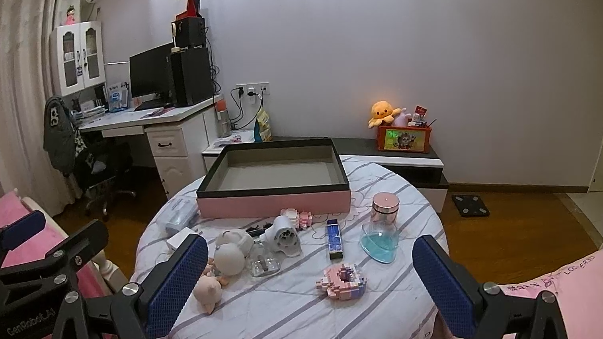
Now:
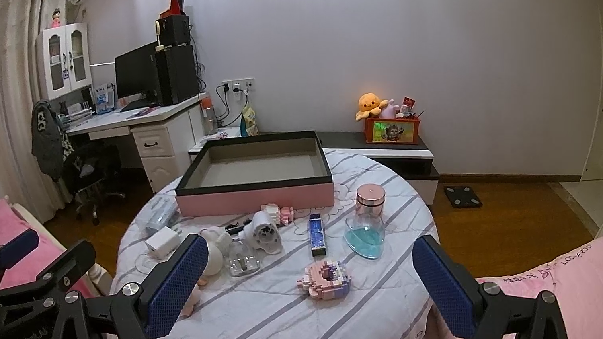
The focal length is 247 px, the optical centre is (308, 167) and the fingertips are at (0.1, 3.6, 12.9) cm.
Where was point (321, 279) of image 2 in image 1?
[339, 281]
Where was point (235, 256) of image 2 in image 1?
[256, 257]
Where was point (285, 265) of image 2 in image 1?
[304, 267]
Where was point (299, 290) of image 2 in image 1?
[317, 290]
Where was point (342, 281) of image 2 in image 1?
[359, 283]
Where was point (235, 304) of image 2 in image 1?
[256, 303]
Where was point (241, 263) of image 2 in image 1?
[262, 265]
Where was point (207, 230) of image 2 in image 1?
[230, 232]
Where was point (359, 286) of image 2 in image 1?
[373, 288]
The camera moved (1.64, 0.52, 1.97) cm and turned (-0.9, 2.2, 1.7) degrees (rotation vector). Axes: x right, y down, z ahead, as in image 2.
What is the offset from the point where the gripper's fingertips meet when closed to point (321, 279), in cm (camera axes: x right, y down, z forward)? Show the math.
In image 1: (339, 281)
Lens distortion: too large to triangulate
Depth ≈ 26.3 cm
Right of the camera ≈ 1.5 cm
Down from the camera ≈ 12.9 cm
Offset = (right, down, depth) - fingertips = (1.5, 12.9, 26.3) - (0.1, 3.6, 12.9) = (1.4, 9.3, 13.4) cm
Between the fingers? no
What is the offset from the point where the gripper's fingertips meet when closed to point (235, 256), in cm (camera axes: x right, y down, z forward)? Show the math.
In image 1: (256, 257)
Lens distortion: too large to triangulate
Depth ≈ 31.5 cm
Right of the camera ≈ -10.1 cm
Down from the camera ≈ 12.2 cm
Offset = (right, down, depth) - fingertips = (-10.1, 12.2, 31.5) - (0.1, 3.6, 12.9) = (-10.2, 8.6, 18.6) cm
Between the fingers? no
